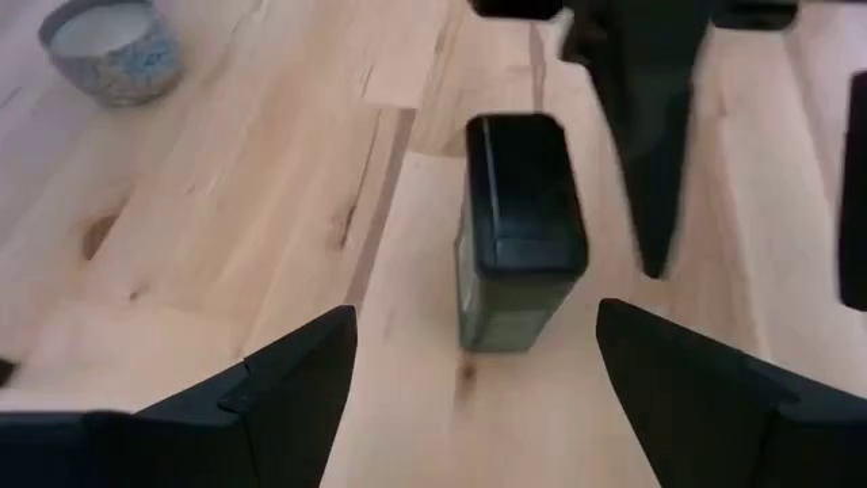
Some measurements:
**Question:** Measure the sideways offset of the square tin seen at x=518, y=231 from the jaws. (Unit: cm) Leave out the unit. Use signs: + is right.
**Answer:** 1.2

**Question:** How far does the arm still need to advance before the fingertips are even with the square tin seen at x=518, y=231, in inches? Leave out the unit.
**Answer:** 0.7

